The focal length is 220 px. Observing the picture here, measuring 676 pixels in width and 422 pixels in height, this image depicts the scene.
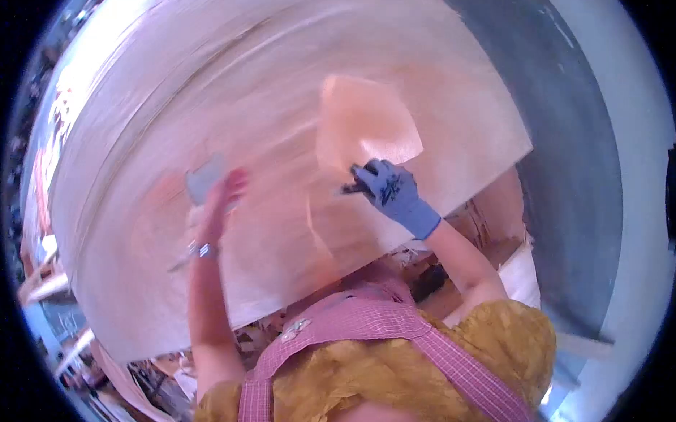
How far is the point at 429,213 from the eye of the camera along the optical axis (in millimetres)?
378

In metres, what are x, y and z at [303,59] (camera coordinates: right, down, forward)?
(-0.091, -0.387, 0.468)

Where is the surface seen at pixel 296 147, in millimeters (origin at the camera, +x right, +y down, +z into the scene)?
(-99, -150, 510)

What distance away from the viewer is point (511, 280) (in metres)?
0.896

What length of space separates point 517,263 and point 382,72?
47.34 inches

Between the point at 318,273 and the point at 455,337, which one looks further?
the point at 318,273

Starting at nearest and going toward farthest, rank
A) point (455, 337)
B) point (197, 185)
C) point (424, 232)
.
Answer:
point (455, 337) → point (424, 232) → point (197, 185)

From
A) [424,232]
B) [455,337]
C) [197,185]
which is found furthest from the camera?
[197,185]

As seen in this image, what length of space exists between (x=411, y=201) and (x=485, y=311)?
0.750ft

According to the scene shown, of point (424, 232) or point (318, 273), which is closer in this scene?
point (424, 232)

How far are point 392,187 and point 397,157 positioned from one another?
0.148m

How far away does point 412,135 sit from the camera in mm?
476

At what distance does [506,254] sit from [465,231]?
0.371 meters

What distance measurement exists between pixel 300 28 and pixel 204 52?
0.919ft

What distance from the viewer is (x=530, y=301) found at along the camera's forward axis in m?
0.893

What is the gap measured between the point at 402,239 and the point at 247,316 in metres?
0.509

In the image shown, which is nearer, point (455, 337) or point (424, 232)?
point (455, 337)

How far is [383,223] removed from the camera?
561 millimetres

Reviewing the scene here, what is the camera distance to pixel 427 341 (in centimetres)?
21.1

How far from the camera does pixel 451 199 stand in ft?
1.913

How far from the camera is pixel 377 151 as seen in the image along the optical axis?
1.561 ft

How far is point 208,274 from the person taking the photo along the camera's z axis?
338mm

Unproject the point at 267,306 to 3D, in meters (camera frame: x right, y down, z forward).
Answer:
(-0.204, 0.277, 0.580)
